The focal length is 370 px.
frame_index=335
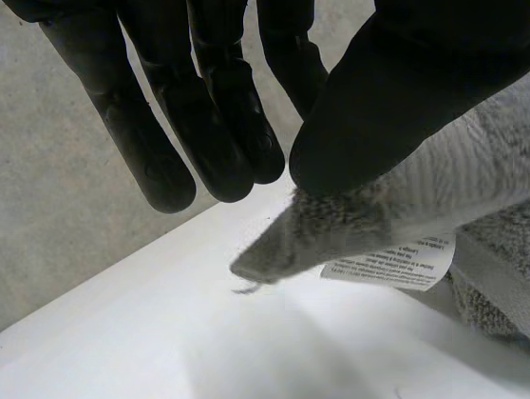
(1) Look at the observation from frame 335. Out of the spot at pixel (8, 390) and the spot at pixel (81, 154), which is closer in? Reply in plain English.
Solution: It's the spot at pixel (8, 390).
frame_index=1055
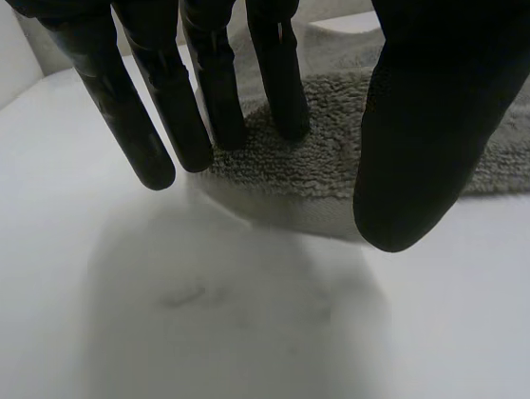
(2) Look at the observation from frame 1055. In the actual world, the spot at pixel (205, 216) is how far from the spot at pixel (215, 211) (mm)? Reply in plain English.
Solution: approx 6 mm
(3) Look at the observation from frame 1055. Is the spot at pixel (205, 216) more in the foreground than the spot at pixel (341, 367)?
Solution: No
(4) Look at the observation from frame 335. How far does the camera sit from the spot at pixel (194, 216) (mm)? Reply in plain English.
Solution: Depth: 665 mm.
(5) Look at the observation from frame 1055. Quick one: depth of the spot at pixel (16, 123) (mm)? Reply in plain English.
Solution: 407 mm or so.
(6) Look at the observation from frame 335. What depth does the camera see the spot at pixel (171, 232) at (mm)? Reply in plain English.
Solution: Maybe 651 mm.
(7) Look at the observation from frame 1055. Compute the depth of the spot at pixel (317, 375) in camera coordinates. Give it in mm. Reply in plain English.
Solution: Close to 110 mm.
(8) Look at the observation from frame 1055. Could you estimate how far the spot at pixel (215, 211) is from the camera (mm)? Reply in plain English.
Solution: Estimated at 189 mm.
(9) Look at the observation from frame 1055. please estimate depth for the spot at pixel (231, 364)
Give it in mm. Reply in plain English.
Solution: Depth: 118 mm.
